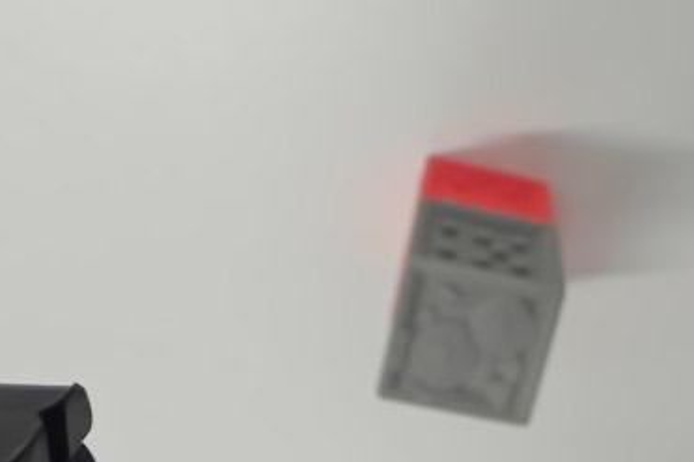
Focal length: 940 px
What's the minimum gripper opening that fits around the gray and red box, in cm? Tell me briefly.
Something like 5.3 centimeters.
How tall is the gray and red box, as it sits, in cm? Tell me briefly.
I'd say 10.7 centimeters.
